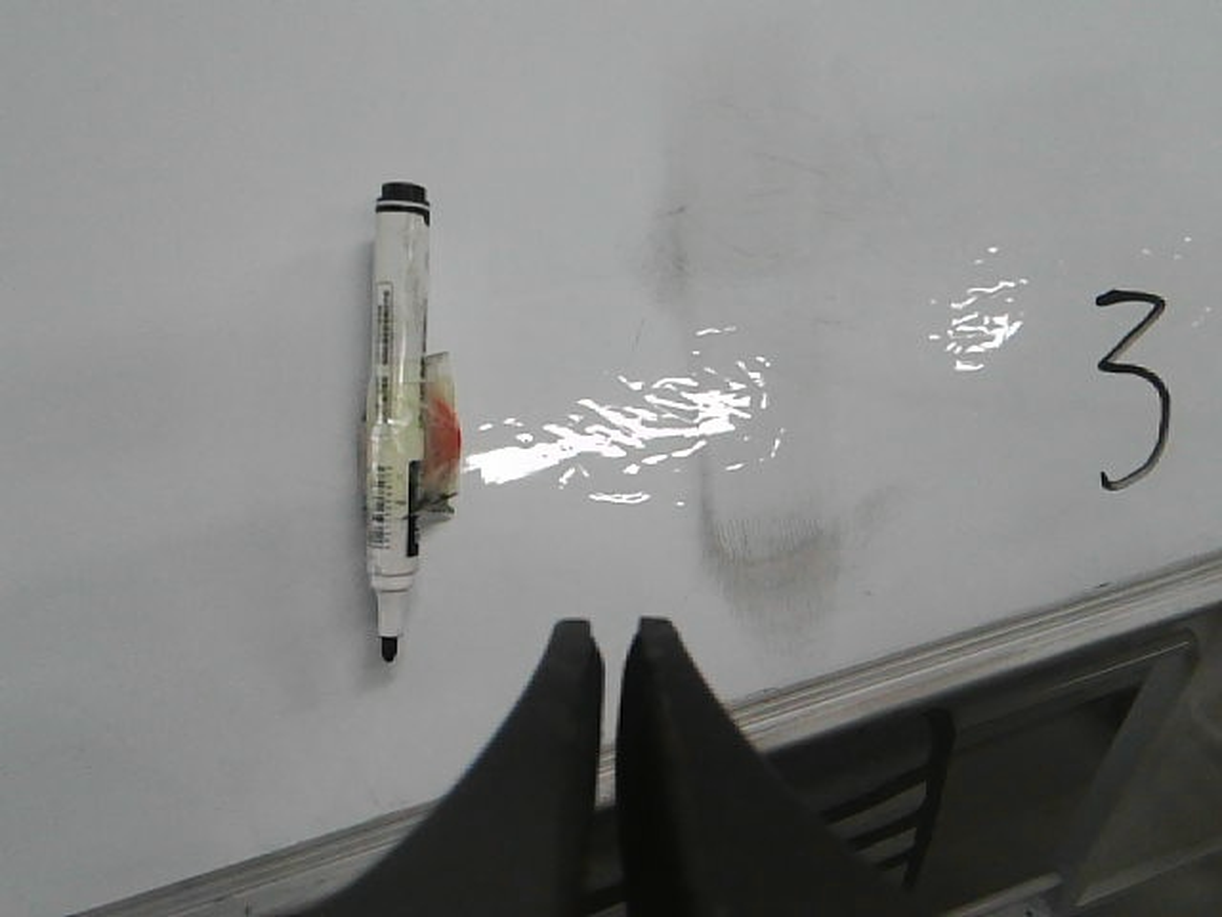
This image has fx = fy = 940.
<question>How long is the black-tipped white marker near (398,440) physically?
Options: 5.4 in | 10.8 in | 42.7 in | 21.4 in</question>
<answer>5.4 in</answer>
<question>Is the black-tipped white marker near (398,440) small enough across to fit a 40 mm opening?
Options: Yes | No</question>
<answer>Yes</answer>
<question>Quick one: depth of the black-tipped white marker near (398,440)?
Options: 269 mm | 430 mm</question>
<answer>269 mm</answer>
